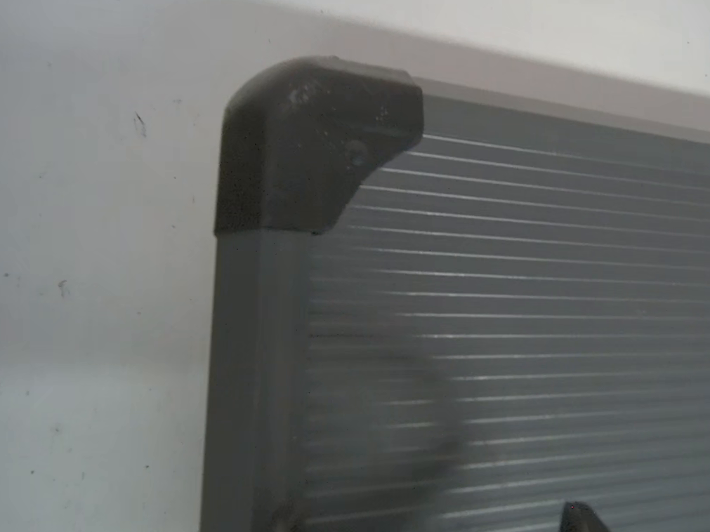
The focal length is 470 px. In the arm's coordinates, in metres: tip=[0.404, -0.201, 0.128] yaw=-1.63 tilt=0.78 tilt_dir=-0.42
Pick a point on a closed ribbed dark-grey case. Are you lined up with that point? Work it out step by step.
Closed ribbed dark-grey case: at (642, 347)
Where the gripper would land if it went straight down: (373, 490)
Error right in the picture: about 0.079 m
Error up in the picture: about 0.030 m
Picture right, in the arm's axes = (cos(yaw), sin(yaw)) = (cos(-1.63), sin(-1.63)) = (-0.059, -0.998)
Picture up, in the arm's axes = (-sin(yaw), cos(yaw)) = (0.998, -0.059)
Move = error right * picture right + error up * picture up = 0.079 * (-0.059, -0.998) + 0.030 * (0.998, -0.059) = (0.025, -0.081) m
New position = tip + move = (0.404, -0.201) + (0.025, -0.081) = (0.429, -0.282) m
Distance to move = sqrt(0.025^2 + (-0.081)^2) = 0.085 m
Lined up (within 0.02 m)? 0.085 >= 0.02, so no
